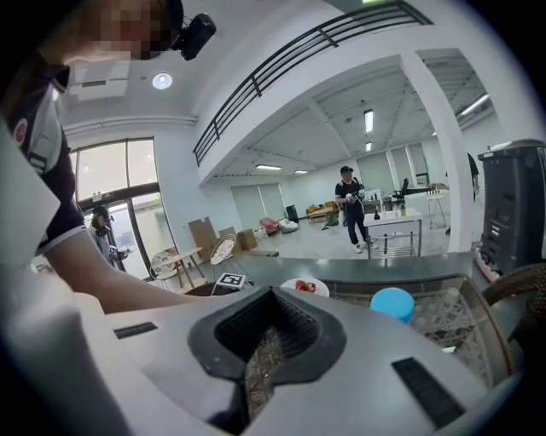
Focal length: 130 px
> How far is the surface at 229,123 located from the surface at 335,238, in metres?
about 3.58 metres
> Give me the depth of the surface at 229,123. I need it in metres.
about 2.23 metres
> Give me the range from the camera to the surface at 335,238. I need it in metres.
about 3.00 metres
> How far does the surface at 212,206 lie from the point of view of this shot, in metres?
about 3.87 metres
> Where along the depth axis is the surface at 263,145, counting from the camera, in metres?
about 2.81 metres
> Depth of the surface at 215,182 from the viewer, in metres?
about 3.97 metres
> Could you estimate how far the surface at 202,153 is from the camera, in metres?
about 3.24 metres
